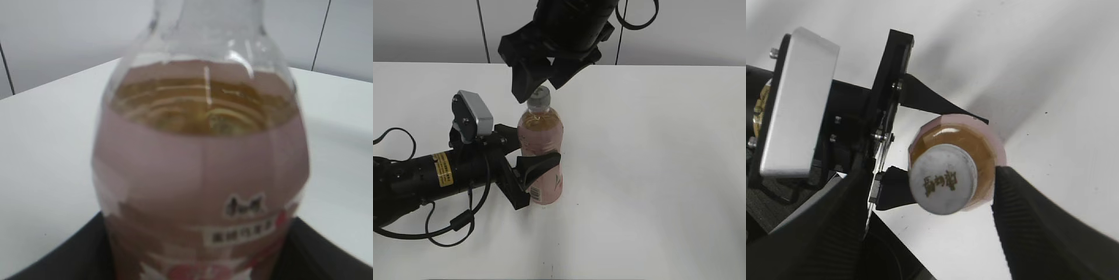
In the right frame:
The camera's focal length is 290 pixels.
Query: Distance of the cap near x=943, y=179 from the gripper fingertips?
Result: 1.0 cm.
